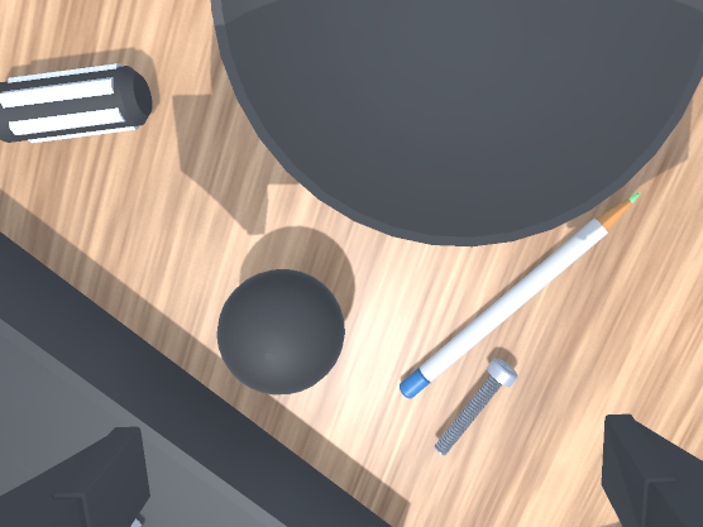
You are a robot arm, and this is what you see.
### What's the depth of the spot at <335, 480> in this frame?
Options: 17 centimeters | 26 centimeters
26 centimeters

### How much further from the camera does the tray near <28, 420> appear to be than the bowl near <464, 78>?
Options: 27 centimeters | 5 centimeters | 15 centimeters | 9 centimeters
5 centimeters

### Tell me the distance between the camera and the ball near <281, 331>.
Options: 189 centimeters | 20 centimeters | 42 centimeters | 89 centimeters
20 centimeters

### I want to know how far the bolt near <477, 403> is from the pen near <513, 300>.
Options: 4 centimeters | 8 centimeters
4 centimeters

